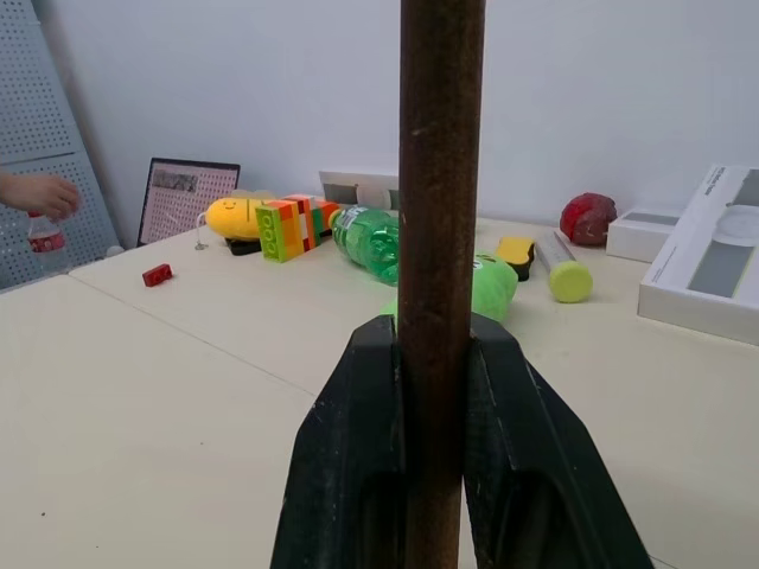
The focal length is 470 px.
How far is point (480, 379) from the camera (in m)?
0.07
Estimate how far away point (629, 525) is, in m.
0.05
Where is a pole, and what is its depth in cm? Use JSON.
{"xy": [441, 30], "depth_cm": 6.6}
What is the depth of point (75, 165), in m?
1.24
